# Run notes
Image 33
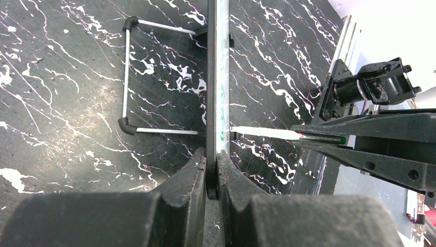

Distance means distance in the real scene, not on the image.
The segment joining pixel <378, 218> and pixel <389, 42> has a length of 868 mm.
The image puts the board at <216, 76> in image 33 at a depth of 135 mm.
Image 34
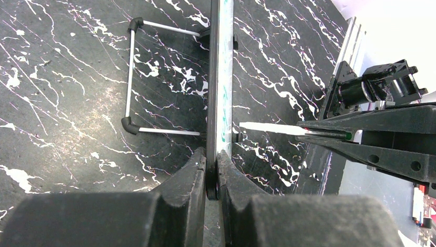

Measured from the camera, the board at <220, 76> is 137 mm away.
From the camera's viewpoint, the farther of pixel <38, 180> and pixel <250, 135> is pixel <250, 135>.
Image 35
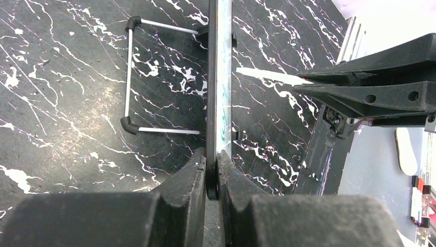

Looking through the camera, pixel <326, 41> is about 576 mm away.
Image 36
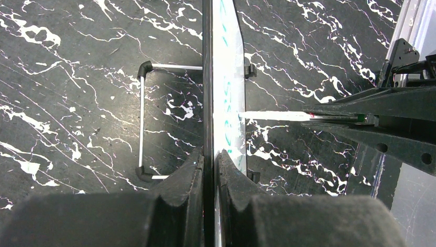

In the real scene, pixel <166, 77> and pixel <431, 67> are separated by 468 mm, point to point.
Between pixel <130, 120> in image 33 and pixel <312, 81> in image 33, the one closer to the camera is pixel <130, 120> in image 33.
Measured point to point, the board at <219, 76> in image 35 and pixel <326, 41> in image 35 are 548 mm apart.
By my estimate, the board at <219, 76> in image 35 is 135 mm from the camera.
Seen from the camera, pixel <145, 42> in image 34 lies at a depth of 314 mm.
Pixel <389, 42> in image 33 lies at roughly 692 mm from the camera.
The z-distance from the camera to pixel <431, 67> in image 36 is 413 mm.
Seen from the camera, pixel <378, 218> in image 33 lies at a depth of 32 mm.
